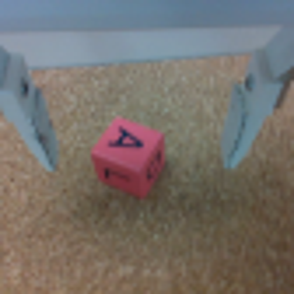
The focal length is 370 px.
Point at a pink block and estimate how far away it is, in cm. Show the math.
Location: (127, 159)
Edge pixels: (115, 187), (139, 128)
Span in the image = √((139 − 115)² + (187 − 128)²) = 64 px
Physical span ≈ 4.2 cm
Depth = focal length × physical span ÷ span in the image = 370 × 4.2 ÷ 64 = 24.3 cm
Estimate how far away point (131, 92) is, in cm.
31.2
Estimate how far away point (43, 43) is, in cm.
32.1
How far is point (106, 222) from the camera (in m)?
0.241
